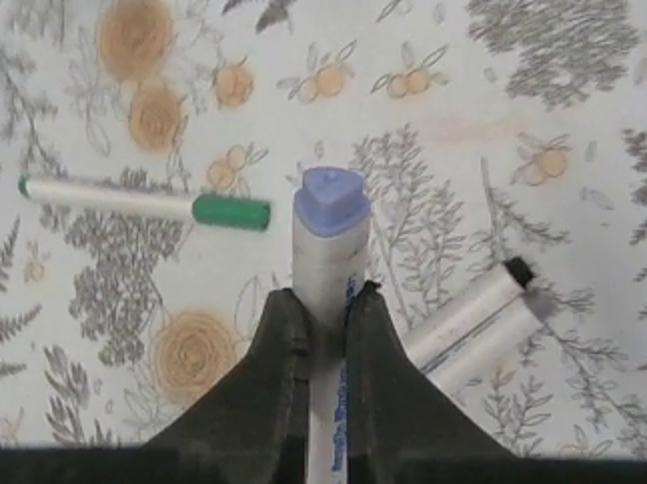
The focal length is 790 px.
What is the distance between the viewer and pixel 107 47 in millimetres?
358

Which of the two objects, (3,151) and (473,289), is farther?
(3,151)

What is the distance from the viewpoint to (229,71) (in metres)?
0.334

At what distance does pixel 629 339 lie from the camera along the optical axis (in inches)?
10.67

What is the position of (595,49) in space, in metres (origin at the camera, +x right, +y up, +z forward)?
(0.099, 0.070, 0.280)

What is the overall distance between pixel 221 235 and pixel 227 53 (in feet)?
0.256

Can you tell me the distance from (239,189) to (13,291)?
0.405 ft

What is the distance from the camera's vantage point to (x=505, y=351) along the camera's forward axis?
0.912ft

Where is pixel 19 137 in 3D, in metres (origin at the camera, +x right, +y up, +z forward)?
(-0.144, 0.050, 0.372)

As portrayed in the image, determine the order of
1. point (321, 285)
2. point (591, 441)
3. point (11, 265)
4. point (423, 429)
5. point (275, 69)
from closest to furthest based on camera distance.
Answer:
point (423, 429), point (321, 285), point (591, 441), point (275, 69), point (11, 265)

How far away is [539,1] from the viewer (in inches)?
11.37

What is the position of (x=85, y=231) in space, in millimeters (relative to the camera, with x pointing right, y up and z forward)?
(-107, 5, 355)

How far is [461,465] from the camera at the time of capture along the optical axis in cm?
3.5

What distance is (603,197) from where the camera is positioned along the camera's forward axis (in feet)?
0.907

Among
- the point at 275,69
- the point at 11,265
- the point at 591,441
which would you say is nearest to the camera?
the point at 591,441

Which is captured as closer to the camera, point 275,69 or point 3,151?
point 275,69

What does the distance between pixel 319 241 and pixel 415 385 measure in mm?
40

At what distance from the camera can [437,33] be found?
30.2cm

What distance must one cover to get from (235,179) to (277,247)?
1.37 inches

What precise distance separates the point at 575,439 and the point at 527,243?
7.1cm

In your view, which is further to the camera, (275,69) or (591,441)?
(275,69)

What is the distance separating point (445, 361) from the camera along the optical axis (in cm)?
28.3

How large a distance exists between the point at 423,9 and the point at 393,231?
88 millimetres
